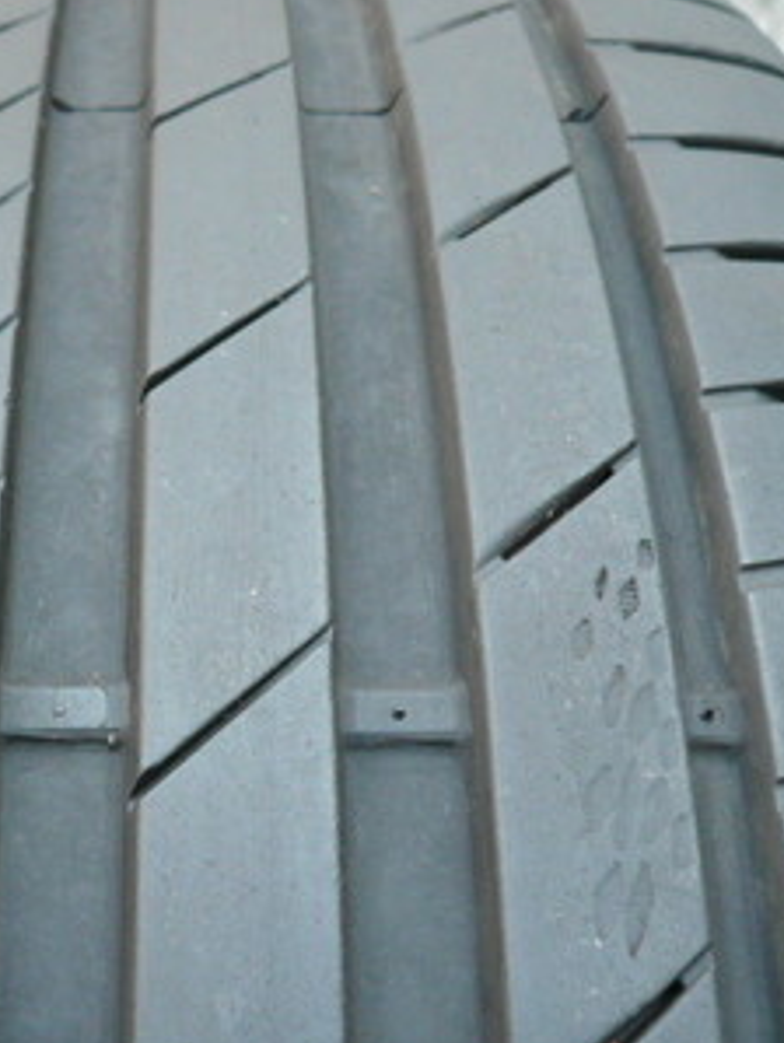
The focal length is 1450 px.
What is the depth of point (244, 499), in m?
0.167
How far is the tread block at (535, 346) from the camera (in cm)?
18.6
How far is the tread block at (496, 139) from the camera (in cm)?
21.8
